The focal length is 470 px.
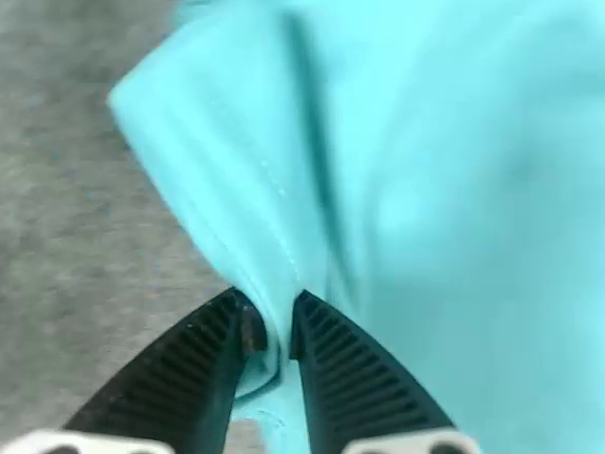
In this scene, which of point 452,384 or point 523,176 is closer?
point 523,176

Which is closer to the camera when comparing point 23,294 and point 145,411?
point 145,411

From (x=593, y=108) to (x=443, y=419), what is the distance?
0.364 ft

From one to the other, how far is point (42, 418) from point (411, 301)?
14.5 centimetres

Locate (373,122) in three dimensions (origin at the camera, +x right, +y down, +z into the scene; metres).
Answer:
(0.021, -0.031, 0.140)

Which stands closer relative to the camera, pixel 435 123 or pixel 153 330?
pixel 435 123

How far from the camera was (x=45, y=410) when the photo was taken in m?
0.181

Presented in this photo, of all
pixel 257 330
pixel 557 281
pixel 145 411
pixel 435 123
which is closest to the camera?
pixel 145 411

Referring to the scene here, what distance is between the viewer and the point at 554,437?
0.187 meters

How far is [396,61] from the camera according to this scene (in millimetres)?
134

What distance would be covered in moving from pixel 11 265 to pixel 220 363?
0.325ft

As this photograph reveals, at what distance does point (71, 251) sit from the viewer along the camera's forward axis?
0.518ft

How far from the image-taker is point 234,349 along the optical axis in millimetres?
108

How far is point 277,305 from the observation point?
0.419ft

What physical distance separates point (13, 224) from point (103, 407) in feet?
0.320

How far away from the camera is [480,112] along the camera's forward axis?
0.142m

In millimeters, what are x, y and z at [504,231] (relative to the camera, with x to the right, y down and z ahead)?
(66, 2, 156)

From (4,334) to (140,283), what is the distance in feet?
0.172

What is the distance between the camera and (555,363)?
174 millimetres

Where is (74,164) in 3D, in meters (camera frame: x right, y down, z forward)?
(-0.071, -0.019, 0.147)

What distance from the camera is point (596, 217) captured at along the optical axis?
0.155 metres

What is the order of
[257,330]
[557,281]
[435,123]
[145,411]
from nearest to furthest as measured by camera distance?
[145,411] < [257,330] < [435,123] < [557,281]

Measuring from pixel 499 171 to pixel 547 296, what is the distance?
0.165 feet
